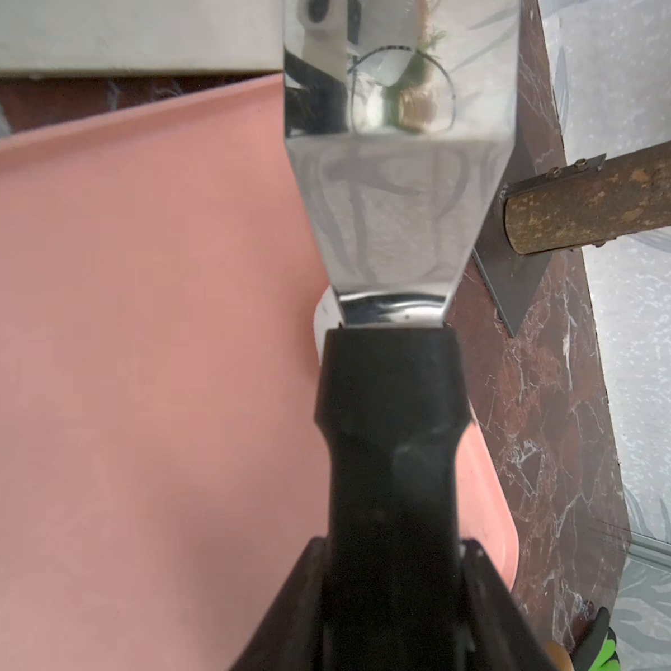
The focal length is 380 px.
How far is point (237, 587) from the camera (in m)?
0.167
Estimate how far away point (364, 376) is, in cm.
7.7
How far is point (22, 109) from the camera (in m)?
0.120
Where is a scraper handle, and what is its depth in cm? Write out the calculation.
Position in the image: (390, 415)
Opposite edges: (331, 499), (456, 498)
Span in pixels = sqrt((456 - 331)^2 + (499 - 498)^2) = 125 px
True span: about 2.5 cm
Depth = focal length * true span / span in pixels = 380 * 2.5 / 125 = 7.6 cm
